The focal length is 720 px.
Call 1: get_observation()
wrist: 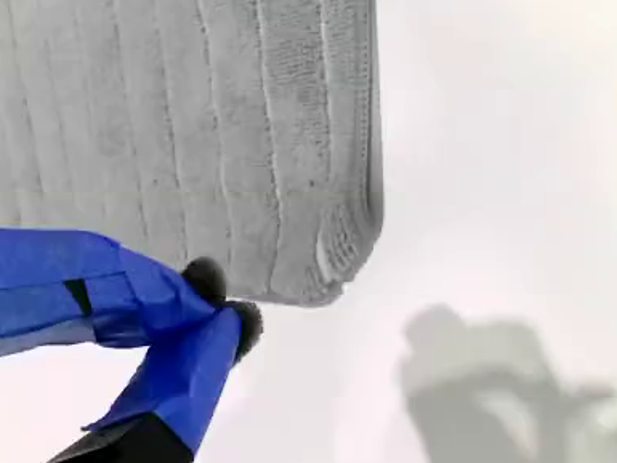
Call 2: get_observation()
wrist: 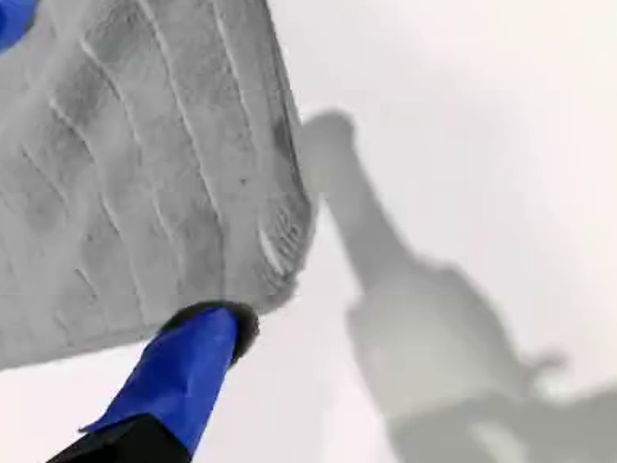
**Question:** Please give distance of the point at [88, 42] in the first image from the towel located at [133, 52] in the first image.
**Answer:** 2.1 cm.

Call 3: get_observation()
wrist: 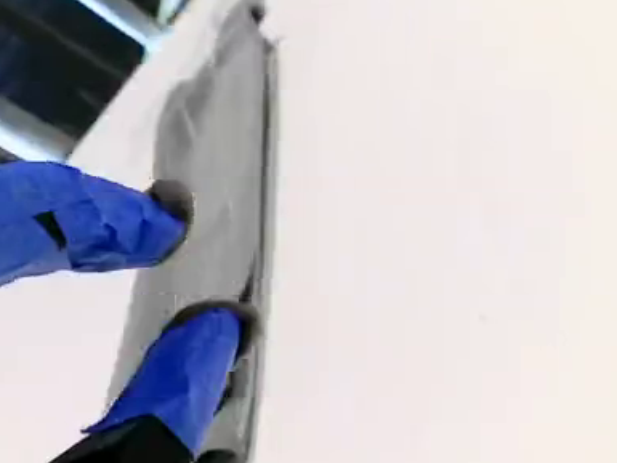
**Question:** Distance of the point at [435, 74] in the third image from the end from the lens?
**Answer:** 17.9 cm.

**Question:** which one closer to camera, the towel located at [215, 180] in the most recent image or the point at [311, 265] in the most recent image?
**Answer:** The point at [311, 265] in the most recent image.

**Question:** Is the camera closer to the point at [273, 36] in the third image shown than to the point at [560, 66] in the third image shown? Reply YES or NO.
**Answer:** NO.

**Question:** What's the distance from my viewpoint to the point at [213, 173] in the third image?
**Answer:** 37.6 cm.

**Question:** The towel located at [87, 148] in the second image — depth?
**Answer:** 22.0 cm.

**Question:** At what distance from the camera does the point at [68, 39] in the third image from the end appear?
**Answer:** 24.0 cm.

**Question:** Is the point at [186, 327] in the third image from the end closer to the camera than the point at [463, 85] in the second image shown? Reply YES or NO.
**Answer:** YES.

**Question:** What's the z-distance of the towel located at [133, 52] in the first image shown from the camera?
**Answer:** 22.4 cm.

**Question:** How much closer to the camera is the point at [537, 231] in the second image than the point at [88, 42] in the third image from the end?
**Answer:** 6.6 cm.

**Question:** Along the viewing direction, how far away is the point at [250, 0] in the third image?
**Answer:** 45.9 cm.

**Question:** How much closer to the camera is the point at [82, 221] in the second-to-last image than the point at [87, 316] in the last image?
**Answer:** 19.8 cm.

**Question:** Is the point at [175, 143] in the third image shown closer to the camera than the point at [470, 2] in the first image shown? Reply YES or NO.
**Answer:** NO.

